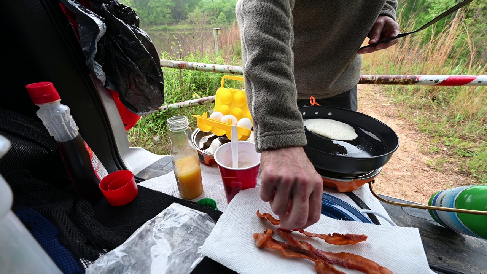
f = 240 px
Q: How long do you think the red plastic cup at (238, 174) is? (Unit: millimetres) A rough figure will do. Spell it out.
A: one hundred sixteen millimetres
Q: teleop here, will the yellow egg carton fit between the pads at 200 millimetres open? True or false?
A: true
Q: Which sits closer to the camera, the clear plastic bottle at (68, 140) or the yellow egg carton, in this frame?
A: the clear plastic bottle
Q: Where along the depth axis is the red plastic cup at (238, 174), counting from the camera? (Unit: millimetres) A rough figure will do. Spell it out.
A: four hundred twenty-six millimetres
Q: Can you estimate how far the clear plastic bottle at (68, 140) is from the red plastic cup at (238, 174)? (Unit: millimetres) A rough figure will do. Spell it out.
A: two hundred eighty-seven millimetres
